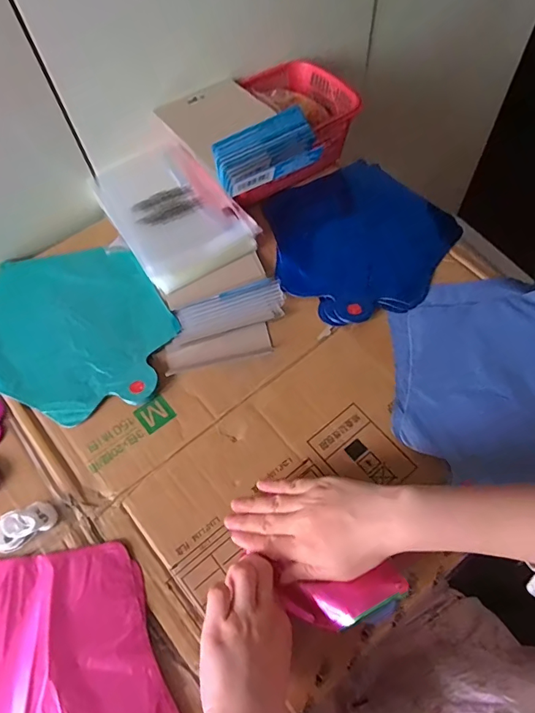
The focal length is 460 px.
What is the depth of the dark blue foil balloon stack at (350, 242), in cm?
56.2
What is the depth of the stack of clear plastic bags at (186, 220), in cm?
56.4
